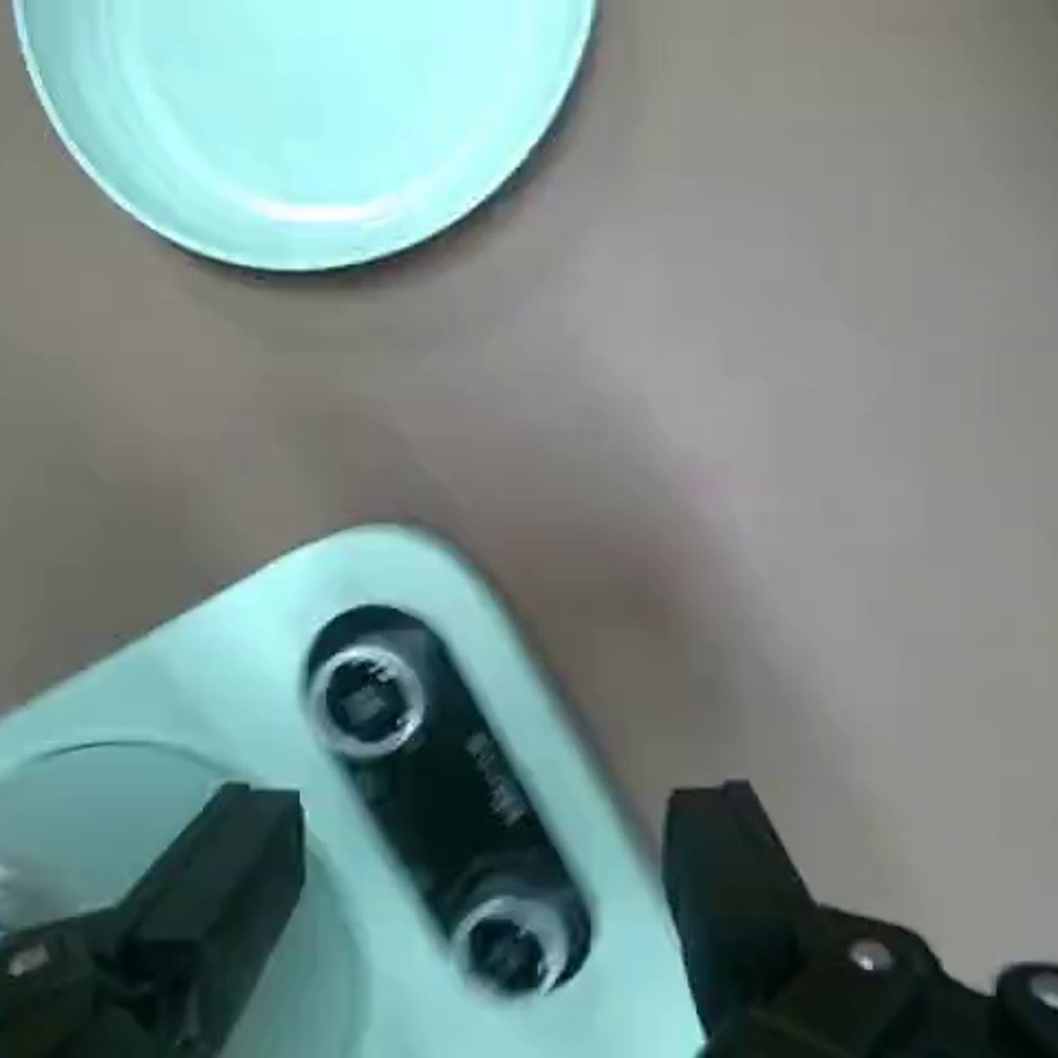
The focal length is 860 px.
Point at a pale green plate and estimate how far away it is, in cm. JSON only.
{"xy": [309, 109], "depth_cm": 30.4}
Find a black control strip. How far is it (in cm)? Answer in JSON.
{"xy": [435, 827], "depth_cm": 26.6}
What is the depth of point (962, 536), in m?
0.299
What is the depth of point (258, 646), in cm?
26.8
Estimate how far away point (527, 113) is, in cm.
28.6
